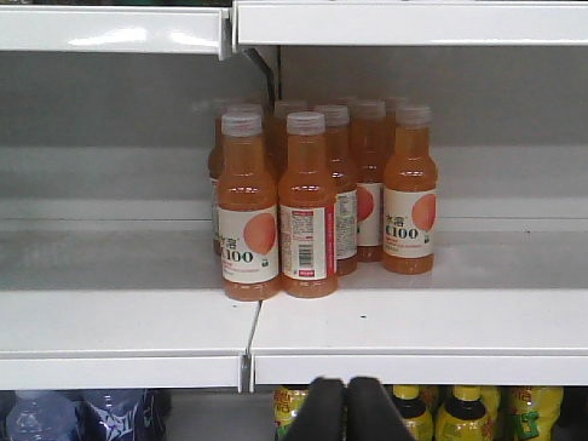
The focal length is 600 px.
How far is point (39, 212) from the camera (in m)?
0.868
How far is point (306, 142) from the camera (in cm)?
62.0
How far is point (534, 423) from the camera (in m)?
0.772
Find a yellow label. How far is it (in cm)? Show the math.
Pixel: (531, 405)
Edges: (504, 435), (550, 437)
Apparent span = √((550 - 504)² + (437 - 435)²) = 46 px
Actual span ≈ 5.8 cm
Depth = focal length × actual span / apparent span = 600 × 5.8 / 46 = 75.7 cm
